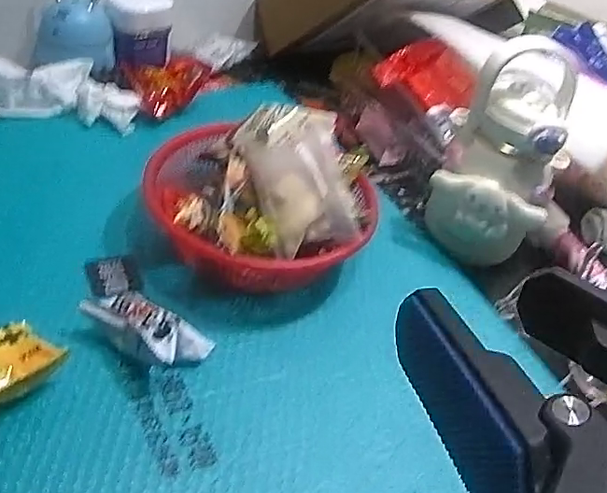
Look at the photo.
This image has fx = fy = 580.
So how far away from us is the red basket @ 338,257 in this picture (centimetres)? 38.7 centimetres
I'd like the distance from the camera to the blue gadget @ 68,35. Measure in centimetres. 52.1 centimetres
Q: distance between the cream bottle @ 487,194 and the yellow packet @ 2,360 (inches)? 14.1 inches
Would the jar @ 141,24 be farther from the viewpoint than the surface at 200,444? yep
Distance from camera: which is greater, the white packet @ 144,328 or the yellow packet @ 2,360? the white packet
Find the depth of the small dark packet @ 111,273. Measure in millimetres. 409 millimetres
